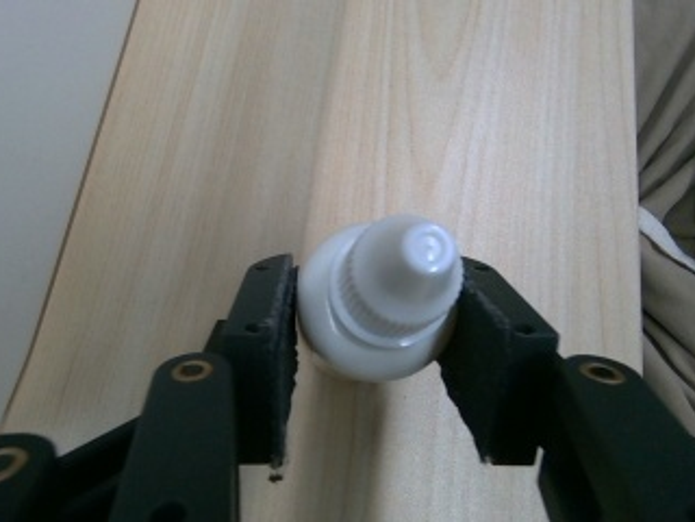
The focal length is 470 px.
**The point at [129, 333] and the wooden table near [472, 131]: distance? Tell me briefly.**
Looks like 12.3 centimetres.

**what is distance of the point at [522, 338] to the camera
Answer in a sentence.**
The depth is 7.4 centimetres.

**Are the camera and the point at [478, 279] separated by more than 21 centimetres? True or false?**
false

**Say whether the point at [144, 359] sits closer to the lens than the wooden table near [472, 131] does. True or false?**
true

